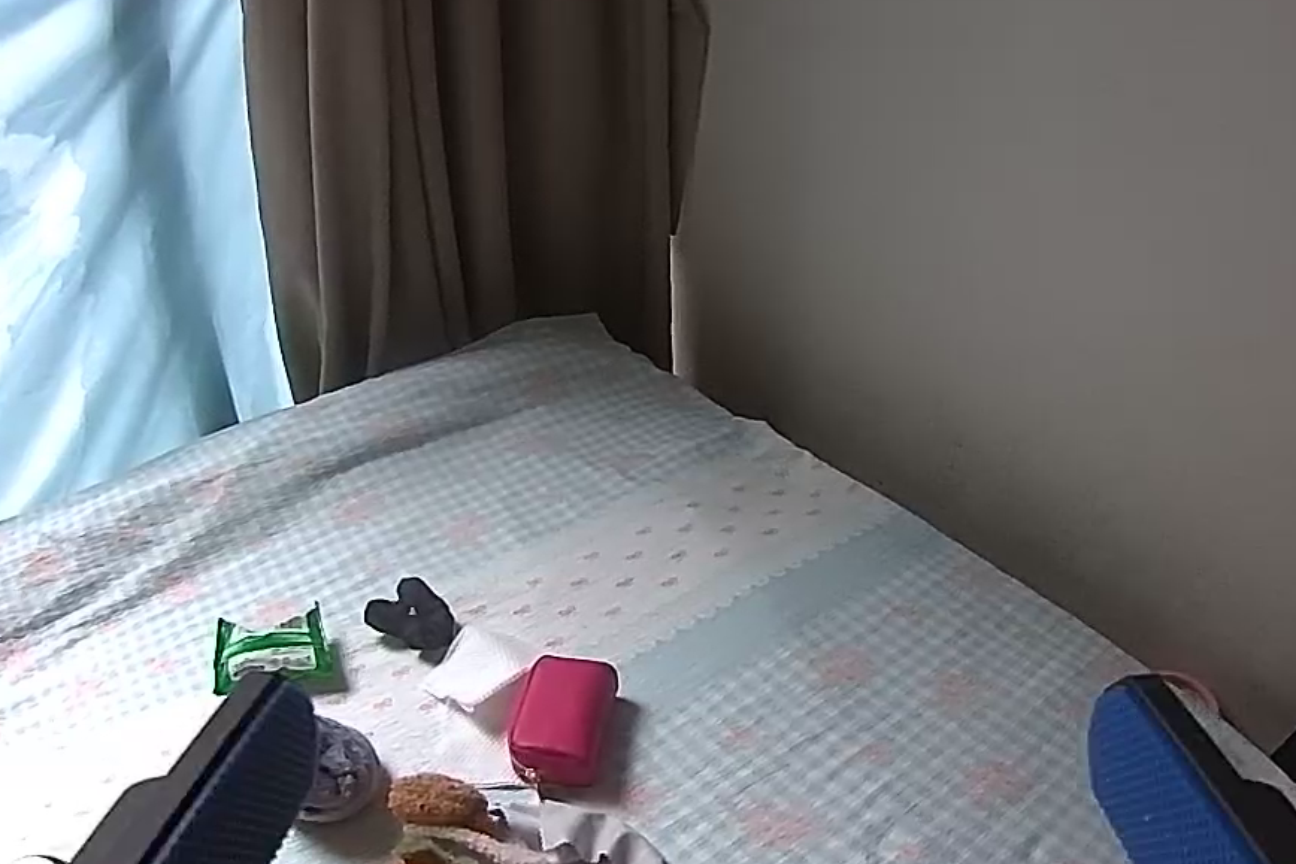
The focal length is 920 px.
Question: If the green packet @ (273, 651) were exchanged with the pink pouch, would the green packet @ (273, 651) have to travel rightward in the camera's view?
Answer: yes

Question: With left and right reversed by mistake, which of the green packet @ (273, 651) or the pink pouch would be picked as 'the one on the left'?
Answer: the pink pouch

